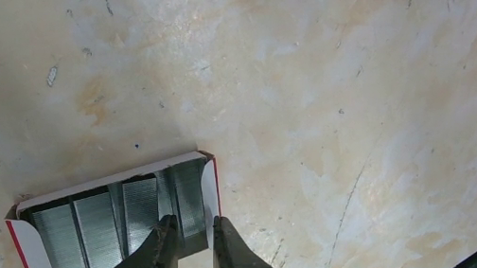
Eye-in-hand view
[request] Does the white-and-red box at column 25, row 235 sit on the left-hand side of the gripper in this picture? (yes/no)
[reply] yes
